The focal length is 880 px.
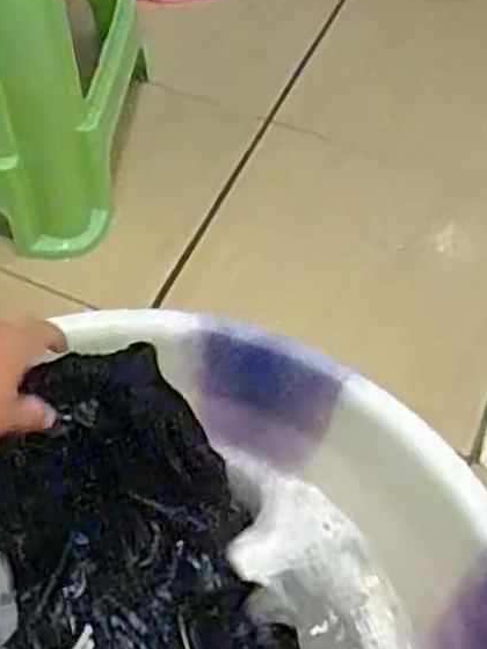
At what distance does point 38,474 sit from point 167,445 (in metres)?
0.087

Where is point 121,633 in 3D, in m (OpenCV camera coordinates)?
(-0.081, 0.203, 0.583)

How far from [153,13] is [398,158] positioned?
0.340m

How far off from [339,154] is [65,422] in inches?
18.97

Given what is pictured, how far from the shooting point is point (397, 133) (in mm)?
936

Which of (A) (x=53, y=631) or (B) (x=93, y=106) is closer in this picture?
(A) (x=53, y=631)

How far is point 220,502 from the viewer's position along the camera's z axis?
0.611 meters

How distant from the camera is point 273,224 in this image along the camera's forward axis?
2.975ft

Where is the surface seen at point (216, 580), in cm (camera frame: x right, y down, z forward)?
(-1.9, 17.1, 59.9)

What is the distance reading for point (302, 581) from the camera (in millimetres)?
608

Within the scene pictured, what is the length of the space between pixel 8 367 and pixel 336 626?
301 mm

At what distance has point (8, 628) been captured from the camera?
0.585m

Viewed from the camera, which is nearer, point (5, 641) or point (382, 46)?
point (5, 641)

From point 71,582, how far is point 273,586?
5.35 inches

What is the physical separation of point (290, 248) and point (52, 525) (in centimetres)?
41.9

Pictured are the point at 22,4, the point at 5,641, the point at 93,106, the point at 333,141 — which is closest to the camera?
the point at 5,641

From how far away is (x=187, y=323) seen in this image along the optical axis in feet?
1.943

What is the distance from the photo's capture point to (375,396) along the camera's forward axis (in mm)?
574

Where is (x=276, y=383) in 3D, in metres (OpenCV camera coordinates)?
(0.021, 0.039, 0.601)

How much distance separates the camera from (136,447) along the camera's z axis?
58.6 centimetres

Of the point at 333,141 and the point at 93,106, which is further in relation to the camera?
the point at 333,141

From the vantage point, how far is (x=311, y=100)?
0.952 meters

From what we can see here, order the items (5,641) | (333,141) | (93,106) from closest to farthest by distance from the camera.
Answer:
(5,641) → (93,106) → (333,141)
